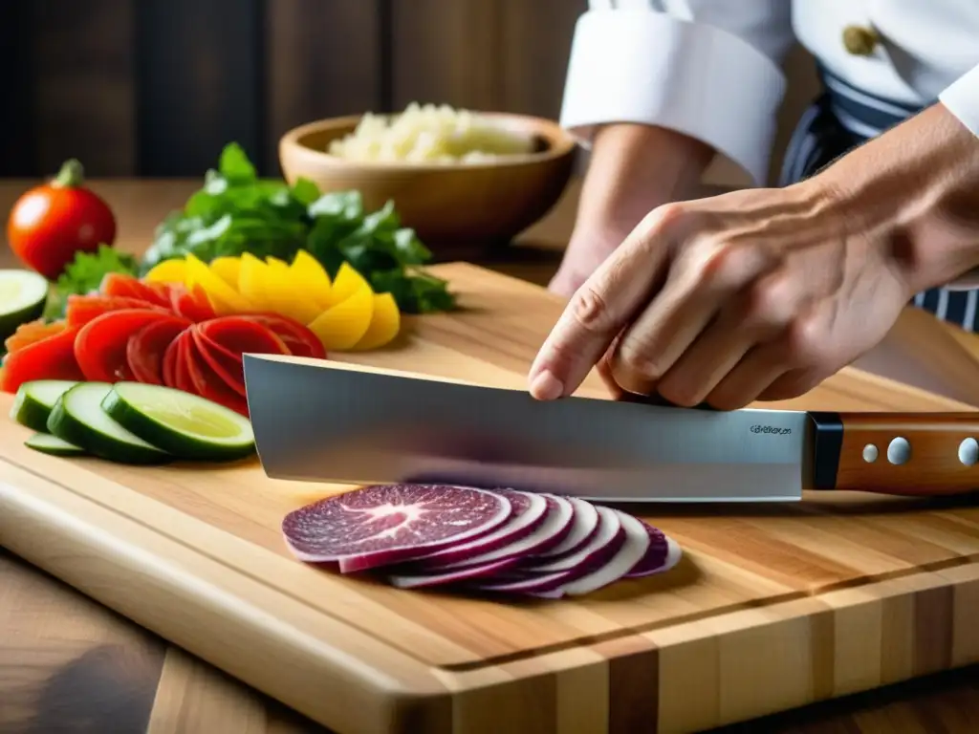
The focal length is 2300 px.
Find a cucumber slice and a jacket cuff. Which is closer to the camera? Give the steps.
Cucumber slice: pixel (180, 420), depth ≈ 98.3 cm
Jacket cuff: pixel (673, 84), depth ≈ 122.9 cm
Comparison: 98.3 < 122.9
Closer: cucumber slice
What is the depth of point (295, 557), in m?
0.893
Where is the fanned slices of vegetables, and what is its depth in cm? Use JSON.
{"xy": [291, 296], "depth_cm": 113.3}
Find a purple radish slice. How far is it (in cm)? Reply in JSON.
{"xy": [392, 524], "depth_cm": 89.7}
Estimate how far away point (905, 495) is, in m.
0.961
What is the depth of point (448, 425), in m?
0.944
